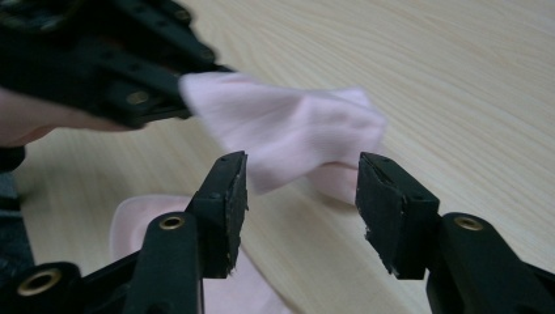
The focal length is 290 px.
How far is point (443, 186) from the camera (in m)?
0.211
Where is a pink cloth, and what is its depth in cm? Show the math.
Location: (303, 131)
Edge pixels: (207, 127), (377, 149)
Span in pixels = sqrt((377 - 207)^2 + (149 - 127)^2) = 171 px
Physical span ≈ 7.8 cm
Distance = focal length * physical span / span in pixels = 290 * 7.8 / 171 = 13.2 cm
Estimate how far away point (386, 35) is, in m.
0.300
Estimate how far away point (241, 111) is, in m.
0.120
